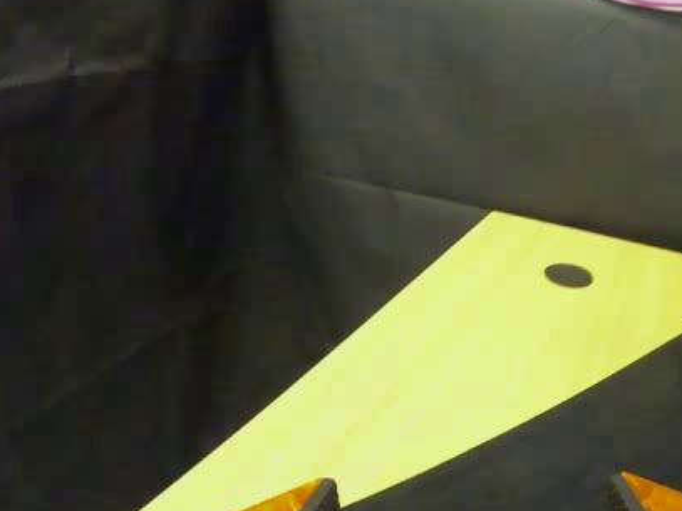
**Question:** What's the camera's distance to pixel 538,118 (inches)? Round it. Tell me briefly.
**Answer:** Approximately 25 inches.

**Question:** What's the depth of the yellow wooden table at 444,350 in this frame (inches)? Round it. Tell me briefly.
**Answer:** Approximately 15 inches.

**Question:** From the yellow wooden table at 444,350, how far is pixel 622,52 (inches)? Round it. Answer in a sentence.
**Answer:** I get 19 inches.

